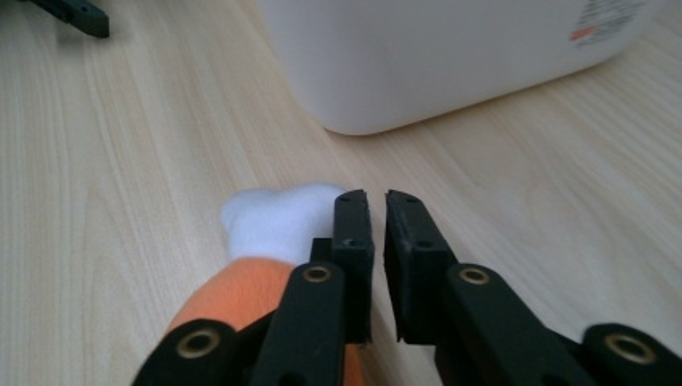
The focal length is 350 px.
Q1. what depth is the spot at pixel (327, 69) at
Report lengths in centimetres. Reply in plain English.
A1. The z-distance from the camera to the spot at pixel (327, 69) is 12.9 centimetres.

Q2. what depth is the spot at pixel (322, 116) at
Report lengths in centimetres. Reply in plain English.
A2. The z-distance from the camera to the spot at pixel (322, 116) is 15.6 centimetres.

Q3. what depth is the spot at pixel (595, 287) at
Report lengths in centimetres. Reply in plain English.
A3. The z-distance from the camera to the spot at pixel (595, 287) is 12.7 centimetres.

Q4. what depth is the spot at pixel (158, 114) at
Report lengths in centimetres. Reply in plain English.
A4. The z-distance from the camera to the spot at pixel (158, 114) is 19.9 centimetres.

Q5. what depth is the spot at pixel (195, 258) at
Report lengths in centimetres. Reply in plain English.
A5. The z-distance from the camera to the spot at pixel (195, 258) is 15.3 centimetres.

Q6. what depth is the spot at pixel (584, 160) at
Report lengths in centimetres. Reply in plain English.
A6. The z-distance from the camera to the spot at pixel (584, 160) is 15.1 centimetres.

